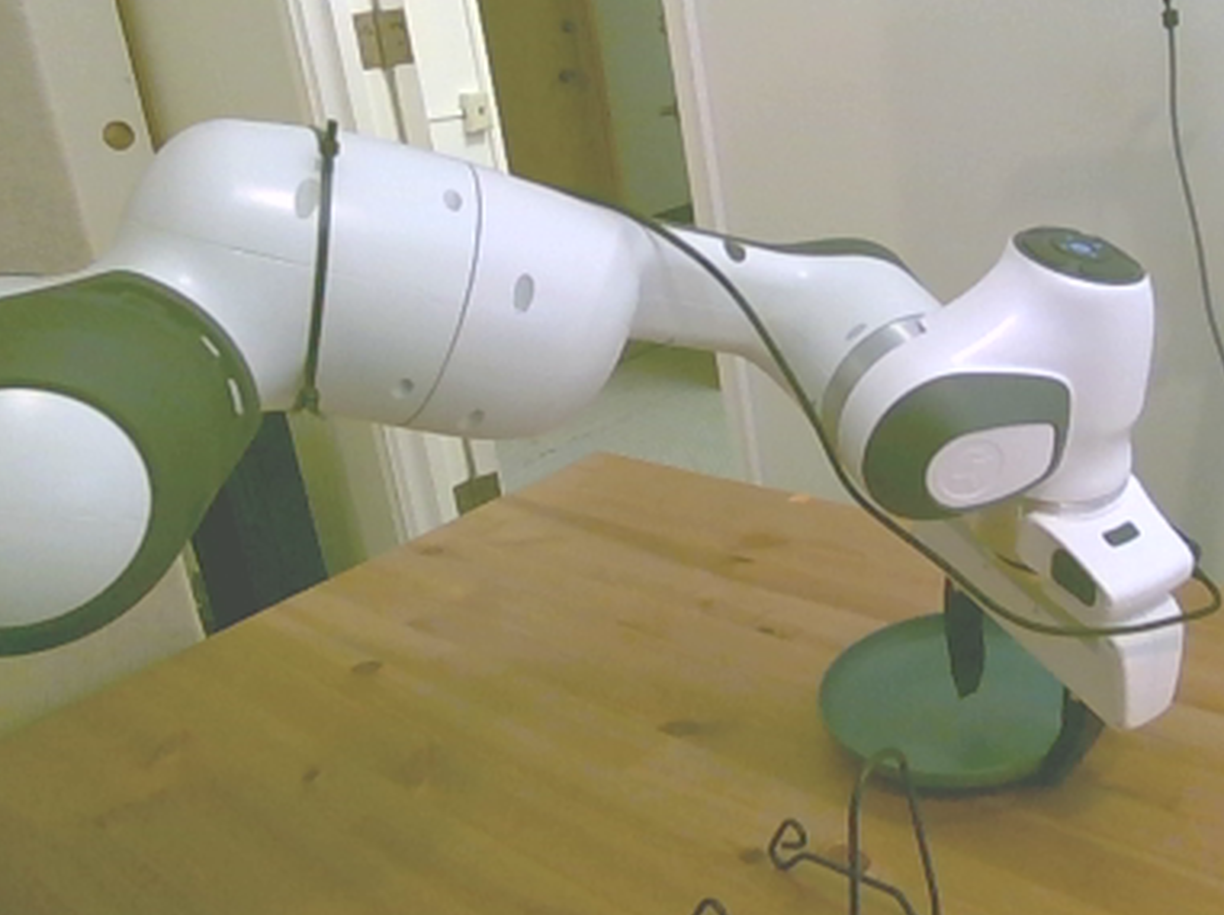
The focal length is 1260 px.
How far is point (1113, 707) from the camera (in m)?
0.68
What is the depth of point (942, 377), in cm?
58.5
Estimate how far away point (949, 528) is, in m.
0.77
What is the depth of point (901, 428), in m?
0.58
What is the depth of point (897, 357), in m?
0.60
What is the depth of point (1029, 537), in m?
0.67
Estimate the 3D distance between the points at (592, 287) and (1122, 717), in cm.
39.0
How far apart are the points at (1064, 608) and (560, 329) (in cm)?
36.6
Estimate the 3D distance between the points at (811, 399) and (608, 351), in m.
0.17
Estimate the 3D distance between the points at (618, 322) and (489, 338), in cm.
5.7
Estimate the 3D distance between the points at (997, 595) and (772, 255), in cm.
25.2
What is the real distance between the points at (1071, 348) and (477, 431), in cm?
28.7
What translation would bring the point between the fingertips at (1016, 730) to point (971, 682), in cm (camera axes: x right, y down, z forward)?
-2.5, -2.4, 2.3
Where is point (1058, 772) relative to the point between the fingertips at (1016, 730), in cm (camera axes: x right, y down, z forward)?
1.6, 0.9, -4.9
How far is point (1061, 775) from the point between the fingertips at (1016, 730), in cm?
5.2
